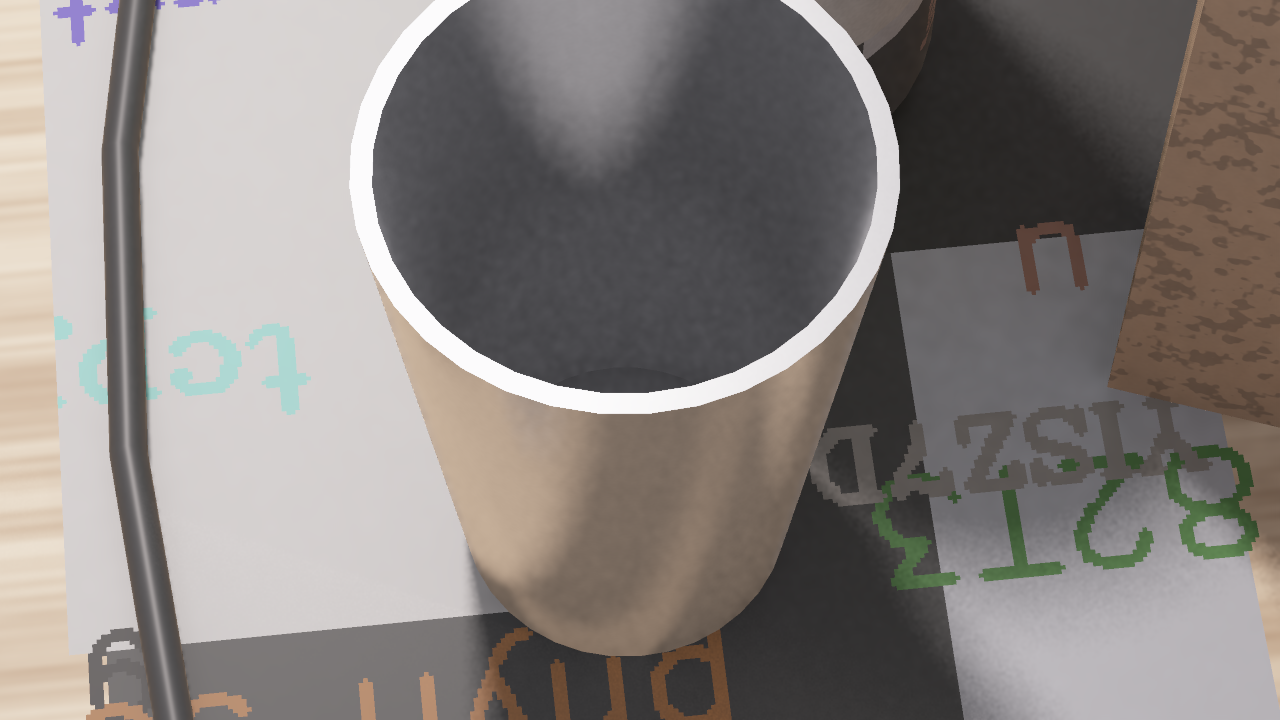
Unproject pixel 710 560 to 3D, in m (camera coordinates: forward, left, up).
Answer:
(0.563, -0.010, -0.030)

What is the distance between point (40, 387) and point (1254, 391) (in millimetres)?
196

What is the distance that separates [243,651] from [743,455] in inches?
4.42

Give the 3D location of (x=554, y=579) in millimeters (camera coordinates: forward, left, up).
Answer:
(569, 13, -33)

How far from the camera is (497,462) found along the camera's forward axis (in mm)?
529

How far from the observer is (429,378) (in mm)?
518

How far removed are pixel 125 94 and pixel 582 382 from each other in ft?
0.305

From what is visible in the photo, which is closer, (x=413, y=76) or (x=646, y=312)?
(x=413, y=76)

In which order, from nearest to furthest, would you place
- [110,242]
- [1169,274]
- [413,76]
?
[413,76]
[1169,274]
[110,242]

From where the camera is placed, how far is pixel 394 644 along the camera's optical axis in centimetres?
60.0

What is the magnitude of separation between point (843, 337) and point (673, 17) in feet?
0.188

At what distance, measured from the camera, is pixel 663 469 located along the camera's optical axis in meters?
0.518

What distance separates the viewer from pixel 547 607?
0.584 meters

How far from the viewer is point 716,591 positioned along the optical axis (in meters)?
0.580

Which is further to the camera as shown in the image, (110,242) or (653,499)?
(110,242)

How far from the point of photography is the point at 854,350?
624mm

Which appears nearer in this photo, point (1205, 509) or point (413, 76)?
point (413, 76)

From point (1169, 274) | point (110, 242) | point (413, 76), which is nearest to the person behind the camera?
point (413, 76)

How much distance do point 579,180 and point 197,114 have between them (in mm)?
98

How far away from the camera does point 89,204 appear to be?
63.6 centimetres

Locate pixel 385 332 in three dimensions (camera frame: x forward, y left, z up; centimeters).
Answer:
(62.5, 4.2, 0.4)

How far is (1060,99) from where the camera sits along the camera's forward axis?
2.117 feet
